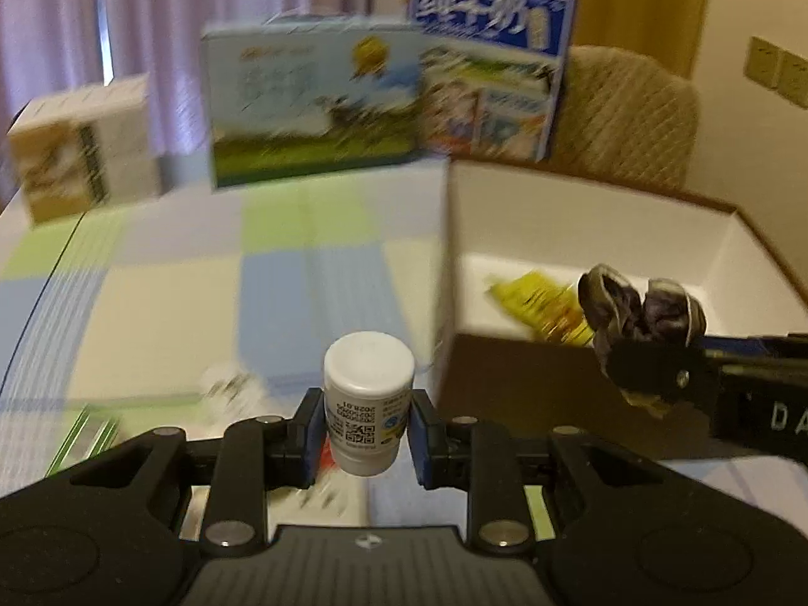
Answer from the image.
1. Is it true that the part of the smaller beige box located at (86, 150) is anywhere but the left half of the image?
no
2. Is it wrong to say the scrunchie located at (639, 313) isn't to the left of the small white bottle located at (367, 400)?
no
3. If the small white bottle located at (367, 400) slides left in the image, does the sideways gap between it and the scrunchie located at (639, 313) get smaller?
no
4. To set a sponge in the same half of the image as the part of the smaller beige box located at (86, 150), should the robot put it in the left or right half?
left
